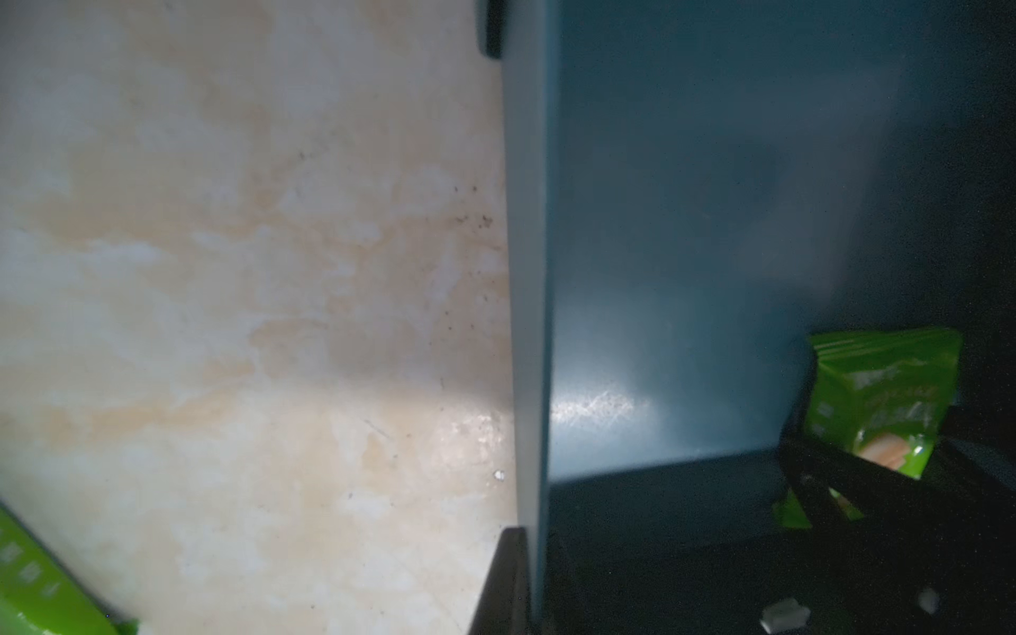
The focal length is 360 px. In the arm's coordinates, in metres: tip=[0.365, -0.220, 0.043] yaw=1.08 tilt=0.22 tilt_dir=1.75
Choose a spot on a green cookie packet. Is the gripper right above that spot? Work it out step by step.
Green cookie packet: at (883, 391)
Spot straight below the gripper: (497, 450)
Error right in the picture ≈ 0.126 m
Error up in the picture ≈ 0.021 m
Picture right, in the arm's axes = (cos(yaw), sin(yaw)) = (cos(1.08), sin(1.08)) = (0.471, 0.882)
Picture up, in the arm's axes = (-sin(yaw), cos(yaw)) = (-0.882, 0.471)
Move = error right × picture right + error up × picture up = 0.126 × (0.471, 0.882) + 0.021 × (-0.882, 0.471) = (0.041, 0.121) m
New position = tip + move = (0.365, -0.220) + (0.041, 0.121) = (0.406, -0.099) m
Length of the move = √(0.041² + 0.121²) = 0.128 m
Lined up (within 0.02 m)? 0.128 ≥ 0.02, so no
